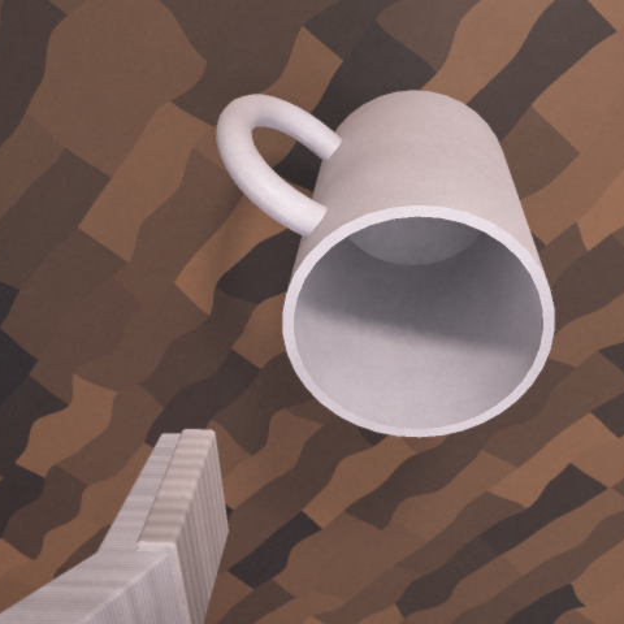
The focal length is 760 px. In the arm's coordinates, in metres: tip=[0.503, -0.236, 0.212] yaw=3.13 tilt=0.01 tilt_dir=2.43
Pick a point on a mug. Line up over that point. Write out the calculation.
Mug: at (406, 284)
Where the gripper would land: (427, 169)
Gap right in the image ≈ -0.008 m
Gap up in the image ≈ -0.041 m
Image right, in the arm's axes = (cos(yaw), sin(yaw)) = (cos(3.13), sin(3.13)) = (-1.000, 0.012)
Image up, in the arm's axes = (-sin(yaw), cos(yaw)) = (-0.012, -1.000)
Move = gap right × image right + gap up × image up = -0.008 × (-1.000, 0.012) + (-0.041) × (-0.012, -1.000) = (0.008, 0.041) m
Goal = tip + move = (0.503, -0.236) + (0.008, 0.041) = (0.511, -0.195) m
Length of the move = √(0.008² + 0.041²) = 0.042 m
Lined up before the move (within 0.02 m)? 0.042 ≥ 0.02, so no
